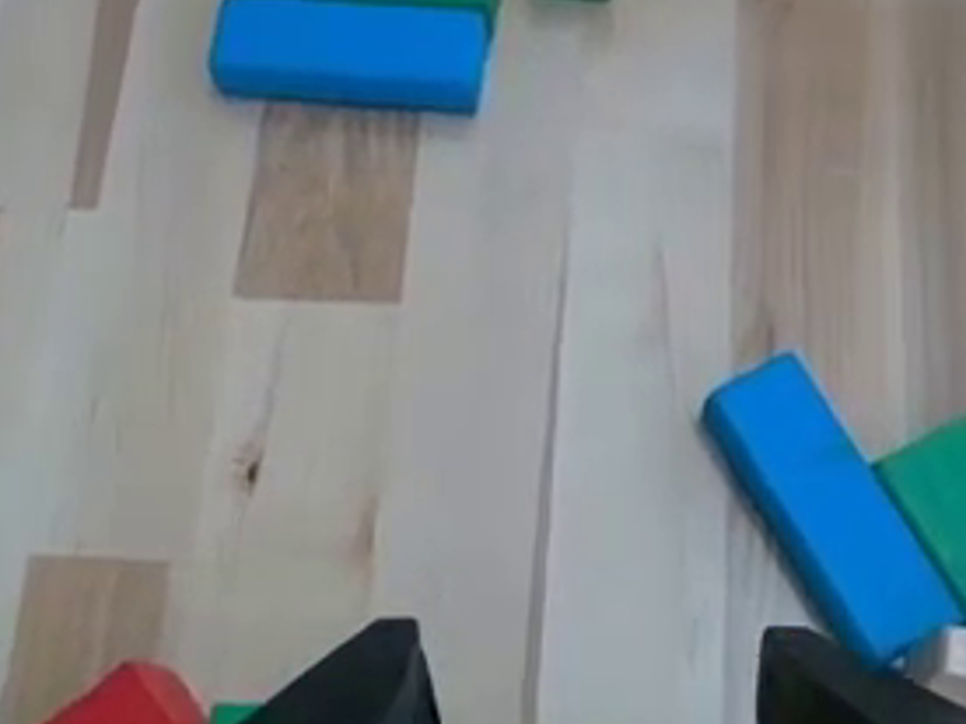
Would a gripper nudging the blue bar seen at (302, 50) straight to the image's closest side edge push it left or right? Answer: left
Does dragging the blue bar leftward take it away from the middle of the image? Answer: yes
